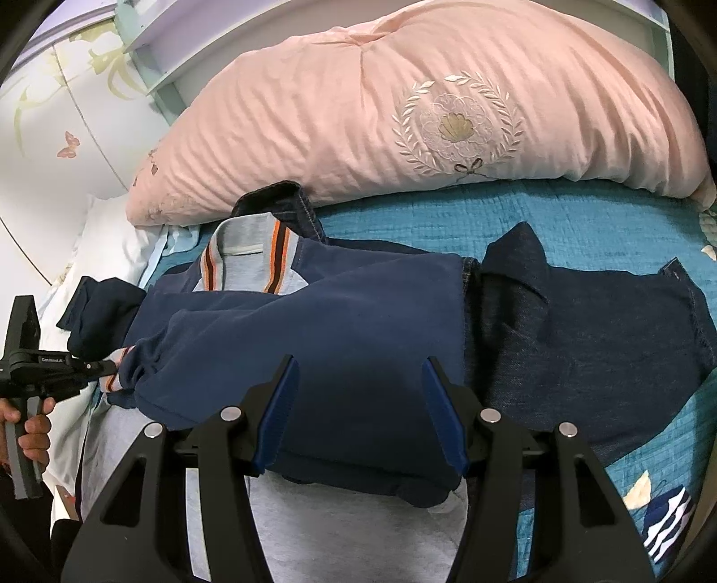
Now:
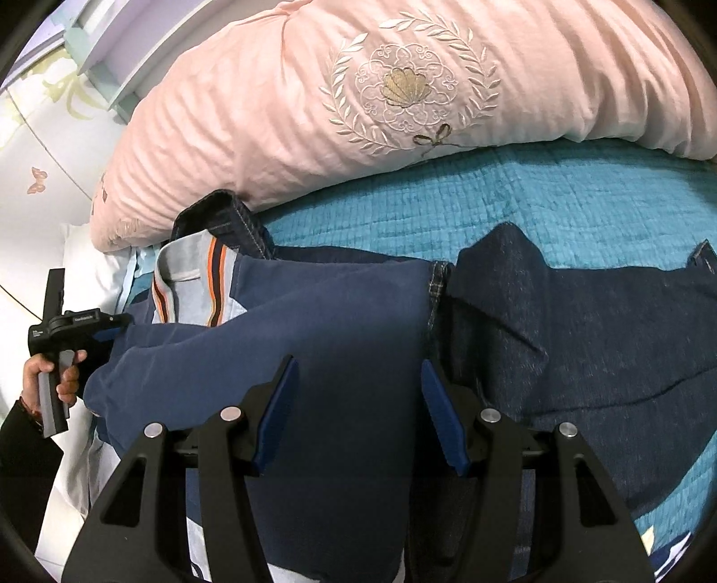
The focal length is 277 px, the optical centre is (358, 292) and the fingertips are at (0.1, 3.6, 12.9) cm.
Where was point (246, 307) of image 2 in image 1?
[306, 279]
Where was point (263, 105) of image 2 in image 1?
[342, 119]
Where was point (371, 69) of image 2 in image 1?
[433, 109]
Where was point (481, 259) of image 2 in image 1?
[506, 249]
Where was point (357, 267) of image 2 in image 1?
[406, 256]
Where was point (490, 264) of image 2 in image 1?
[512, 252]
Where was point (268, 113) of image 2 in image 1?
[345, 127]
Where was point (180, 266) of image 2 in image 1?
[237, 241]
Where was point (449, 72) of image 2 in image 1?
[489, 122]
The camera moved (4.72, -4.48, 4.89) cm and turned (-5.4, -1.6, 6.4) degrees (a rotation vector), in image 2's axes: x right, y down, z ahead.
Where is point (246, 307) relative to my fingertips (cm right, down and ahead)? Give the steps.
Match in image 1: (306, 279)
Lens distortion: too large to triangulate
Depth ≈ 21.7 cm
Right of the camera ≈ -9.3 cm
Down from the camera ≈ 1.3 cm
From the fingertips = (right, down, depth) − fingertips = (-9.3, 1.3, 21.7) − (0.1, 3.6, 12.9) = (-9.4, -2.3, 8.8) cm
Would closing now pinch that exact spot? no
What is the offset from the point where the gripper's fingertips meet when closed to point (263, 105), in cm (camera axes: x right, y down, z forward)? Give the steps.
Match in image 1: (342, 119)
Lens distortion: too large to triangulate
Depth ≈ 17.6 cm
Right of the camera ≈ -7.7 cm
Down from the camera ≈ -15.1 cm
From the fingertips = (right, down, depth) − fingertips = (-7.7, -15.1, 17.6) − (0.1, 3.6, 12.9) = (-7.8, -18.7, 4.7) cm
Would closing now pinch that exact spot? no
